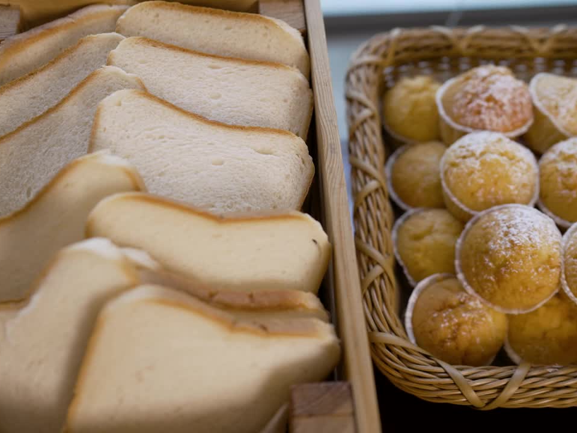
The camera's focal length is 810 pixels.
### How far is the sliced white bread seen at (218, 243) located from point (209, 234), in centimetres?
About 0.7 centimetres.

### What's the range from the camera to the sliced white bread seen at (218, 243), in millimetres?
It's about 402 millimetres away.

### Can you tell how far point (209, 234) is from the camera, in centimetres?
Point (209, 234) sits about 40.1 centimetres away.

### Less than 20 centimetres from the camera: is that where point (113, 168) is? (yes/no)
no

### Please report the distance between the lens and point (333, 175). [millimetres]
Point (333, 175) sits about 437 millimetres away.

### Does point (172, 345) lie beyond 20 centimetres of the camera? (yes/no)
yes

